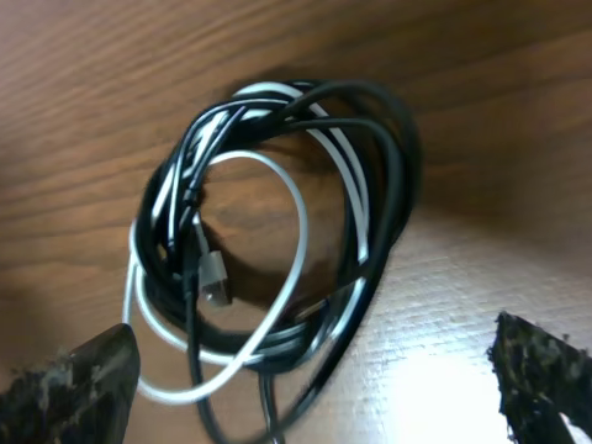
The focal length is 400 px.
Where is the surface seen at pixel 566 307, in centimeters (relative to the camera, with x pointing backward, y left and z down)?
(-13.4, -9.3, 2.9)

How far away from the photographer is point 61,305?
0.754ft

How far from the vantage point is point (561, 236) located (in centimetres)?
13.3

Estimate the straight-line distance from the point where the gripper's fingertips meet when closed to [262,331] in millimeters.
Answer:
69

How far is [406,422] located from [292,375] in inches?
1.99

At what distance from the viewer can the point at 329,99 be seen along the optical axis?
158mm

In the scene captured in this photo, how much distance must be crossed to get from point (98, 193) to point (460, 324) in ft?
0.608

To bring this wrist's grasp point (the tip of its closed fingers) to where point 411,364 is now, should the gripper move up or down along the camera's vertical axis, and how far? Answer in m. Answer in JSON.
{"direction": "down", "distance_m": 0.022}

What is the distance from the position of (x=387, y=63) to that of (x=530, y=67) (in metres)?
0.049

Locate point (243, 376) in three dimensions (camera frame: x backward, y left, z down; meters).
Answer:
(-0.186, 0.024, 0.072)

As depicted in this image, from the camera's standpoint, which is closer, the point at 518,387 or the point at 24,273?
the point at 518,387

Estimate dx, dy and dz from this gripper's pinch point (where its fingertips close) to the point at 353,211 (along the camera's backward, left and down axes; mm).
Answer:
(-57, -20, -38)

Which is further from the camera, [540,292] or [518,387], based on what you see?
[540,292]

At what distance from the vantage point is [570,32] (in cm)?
12.7

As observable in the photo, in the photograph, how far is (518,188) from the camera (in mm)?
137

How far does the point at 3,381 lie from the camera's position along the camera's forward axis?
256 millimetres

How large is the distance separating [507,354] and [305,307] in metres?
0.094

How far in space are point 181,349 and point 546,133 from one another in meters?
0.181

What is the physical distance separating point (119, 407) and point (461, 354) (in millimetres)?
118

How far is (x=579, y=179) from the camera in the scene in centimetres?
12.9

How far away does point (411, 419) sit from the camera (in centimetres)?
15.8

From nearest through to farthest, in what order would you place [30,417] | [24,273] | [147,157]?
[30,417], [147,157], [24,273]

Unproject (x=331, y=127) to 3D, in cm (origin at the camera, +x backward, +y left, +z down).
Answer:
(-15.2, -1.4, -3.6)

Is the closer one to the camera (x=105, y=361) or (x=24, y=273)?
(x=105, y=361)

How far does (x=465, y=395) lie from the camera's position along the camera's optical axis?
0.149 m

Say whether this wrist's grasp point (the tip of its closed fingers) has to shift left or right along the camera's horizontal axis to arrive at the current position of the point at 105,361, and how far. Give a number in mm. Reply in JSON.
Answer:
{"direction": "left", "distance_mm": 41}

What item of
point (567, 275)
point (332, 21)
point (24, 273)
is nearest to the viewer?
point (567, 275)
